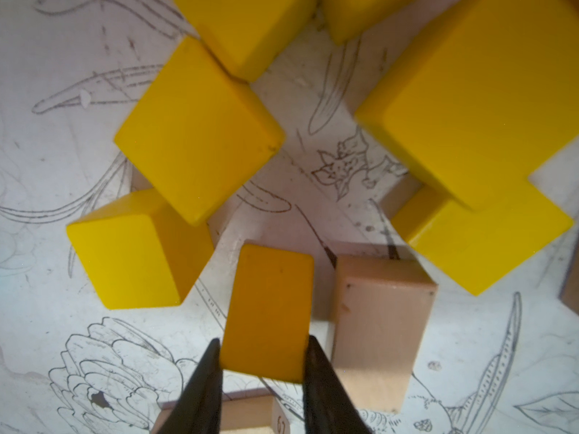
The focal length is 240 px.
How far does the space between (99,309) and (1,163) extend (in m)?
0.076

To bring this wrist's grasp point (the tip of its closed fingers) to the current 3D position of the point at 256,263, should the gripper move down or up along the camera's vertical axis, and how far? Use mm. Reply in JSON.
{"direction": "up", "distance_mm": 32}

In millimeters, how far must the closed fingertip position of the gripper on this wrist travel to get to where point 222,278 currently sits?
32

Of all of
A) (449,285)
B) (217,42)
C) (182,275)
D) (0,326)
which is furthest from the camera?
(0,326)

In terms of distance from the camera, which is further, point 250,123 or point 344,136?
point 344,136

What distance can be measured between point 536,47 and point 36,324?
22.0 centimetres

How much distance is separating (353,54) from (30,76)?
0.371 ft

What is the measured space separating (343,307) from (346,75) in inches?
2.75

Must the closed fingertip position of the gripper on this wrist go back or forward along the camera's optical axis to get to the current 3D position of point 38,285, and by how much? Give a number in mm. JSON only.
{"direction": "forward", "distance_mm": 18}

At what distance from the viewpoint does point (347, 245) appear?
96 millimetres

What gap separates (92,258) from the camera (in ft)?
0.225

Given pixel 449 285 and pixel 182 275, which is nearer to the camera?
pixel 182 275

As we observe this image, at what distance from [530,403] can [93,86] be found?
0.211m

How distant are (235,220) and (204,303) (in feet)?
0.144

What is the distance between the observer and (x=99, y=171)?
0.090m

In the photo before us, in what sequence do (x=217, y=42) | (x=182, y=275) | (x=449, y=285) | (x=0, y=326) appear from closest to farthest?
(x=217, y=42)
(x=182, y=275)
(x=449, y=285)
(x=0, y=326)

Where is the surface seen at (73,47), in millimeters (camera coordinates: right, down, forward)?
(-74, -54, 74)

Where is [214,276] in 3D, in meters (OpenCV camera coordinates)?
(-0.033, 0.024, 0.105)

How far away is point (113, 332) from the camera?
122 millimetres

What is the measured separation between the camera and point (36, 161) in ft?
0.293

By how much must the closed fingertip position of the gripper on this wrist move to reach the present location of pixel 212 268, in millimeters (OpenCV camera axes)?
(-23, -28, 8)

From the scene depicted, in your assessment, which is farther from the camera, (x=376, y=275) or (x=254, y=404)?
(x=254, y=404)

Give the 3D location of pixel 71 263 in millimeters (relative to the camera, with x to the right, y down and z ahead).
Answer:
(-106, 21, 107)

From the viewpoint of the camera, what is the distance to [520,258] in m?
0.078

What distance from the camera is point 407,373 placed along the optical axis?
0.097 meters

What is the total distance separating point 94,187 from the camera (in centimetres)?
9.2

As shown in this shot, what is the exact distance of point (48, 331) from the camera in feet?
0.412
